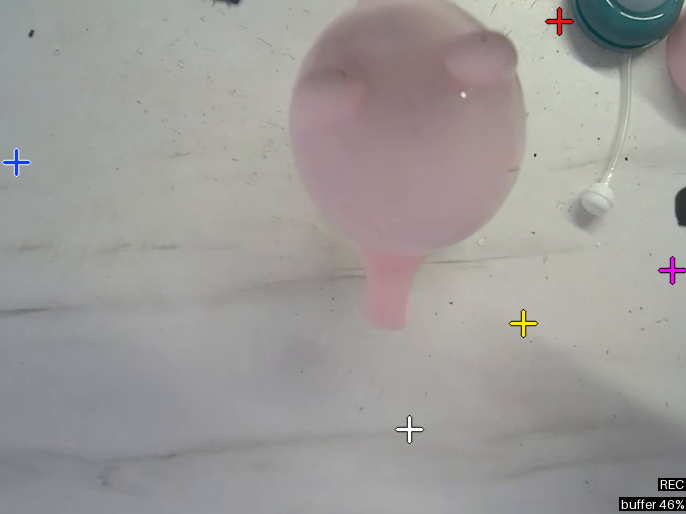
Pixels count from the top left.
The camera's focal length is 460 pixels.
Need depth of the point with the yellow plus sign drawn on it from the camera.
roughly 0.276 metres
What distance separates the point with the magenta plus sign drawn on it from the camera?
roughly 0.259 metres
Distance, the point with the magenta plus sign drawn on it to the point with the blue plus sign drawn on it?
roughly 0.409 metres
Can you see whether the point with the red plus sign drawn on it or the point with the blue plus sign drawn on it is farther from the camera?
the point with the blue plus sign drawn on it
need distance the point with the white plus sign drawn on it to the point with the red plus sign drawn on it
roughly 0.258 metres
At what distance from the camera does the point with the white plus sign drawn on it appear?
roughly 0.290 metres
